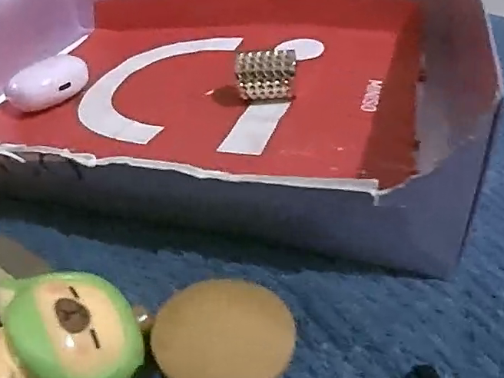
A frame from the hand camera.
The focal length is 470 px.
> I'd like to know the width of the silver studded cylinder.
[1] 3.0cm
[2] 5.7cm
[1]
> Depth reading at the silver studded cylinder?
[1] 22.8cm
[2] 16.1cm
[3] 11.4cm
[1]
